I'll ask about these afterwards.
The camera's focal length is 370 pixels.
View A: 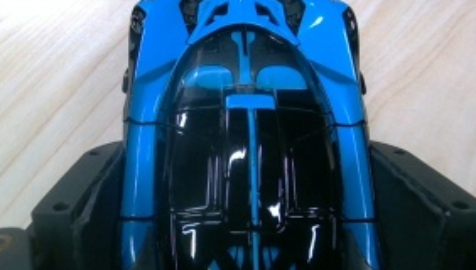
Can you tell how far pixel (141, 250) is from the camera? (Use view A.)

Pixel (141, 250) sits about 7 centimeters away.

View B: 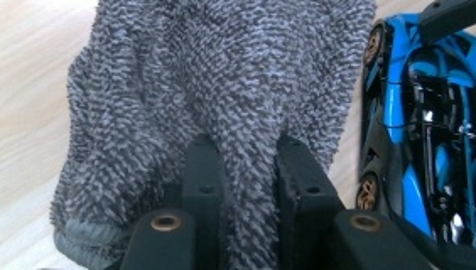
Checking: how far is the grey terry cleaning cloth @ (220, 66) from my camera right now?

Roughly 8 centimeters from the viewpoint.

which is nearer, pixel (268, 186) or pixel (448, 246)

Pretty sure it's pixel (268, 186).

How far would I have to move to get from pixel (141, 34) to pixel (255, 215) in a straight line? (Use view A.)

5 centimeters

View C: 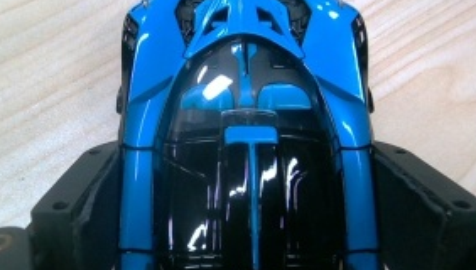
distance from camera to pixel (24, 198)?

The depth is 11 centimeters.

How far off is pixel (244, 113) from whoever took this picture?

I'd estimate 8 centimeters.

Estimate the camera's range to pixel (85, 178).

Around 7 centimeters.

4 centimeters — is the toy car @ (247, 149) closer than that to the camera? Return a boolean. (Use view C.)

False

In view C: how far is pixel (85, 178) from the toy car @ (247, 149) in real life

They're about 3 centimeters apart.

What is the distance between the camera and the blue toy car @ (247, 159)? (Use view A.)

8 centimeters or so.

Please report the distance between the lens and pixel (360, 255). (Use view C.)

About 8 centimeters.

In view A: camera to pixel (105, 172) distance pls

Looks like 7 centimeters.

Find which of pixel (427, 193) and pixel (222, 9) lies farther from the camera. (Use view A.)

It's pixel (222, 9).

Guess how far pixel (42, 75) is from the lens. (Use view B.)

Looks like 18 centimeters.

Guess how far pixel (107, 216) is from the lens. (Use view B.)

The camera is 8 centimeters from pixel (107, 216).

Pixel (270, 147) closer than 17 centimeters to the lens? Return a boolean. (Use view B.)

True

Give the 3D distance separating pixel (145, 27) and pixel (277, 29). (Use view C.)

Just about 3 centimeters.

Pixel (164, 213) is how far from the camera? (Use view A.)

Approximately 8 centimeters.

